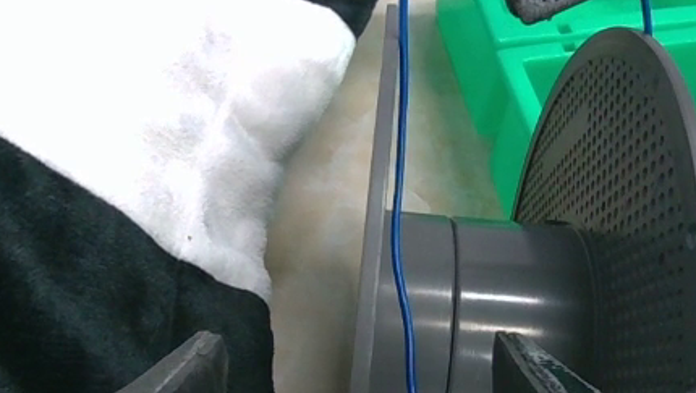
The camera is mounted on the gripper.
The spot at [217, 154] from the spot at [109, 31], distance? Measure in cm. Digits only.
5.4
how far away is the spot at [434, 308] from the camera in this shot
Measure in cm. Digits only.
18.0
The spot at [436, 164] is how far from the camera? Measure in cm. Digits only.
38.9
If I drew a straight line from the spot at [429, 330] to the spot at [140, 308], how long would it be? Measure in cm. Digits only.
8.0
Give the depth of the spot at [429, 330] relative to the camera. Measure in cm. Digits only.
17.7
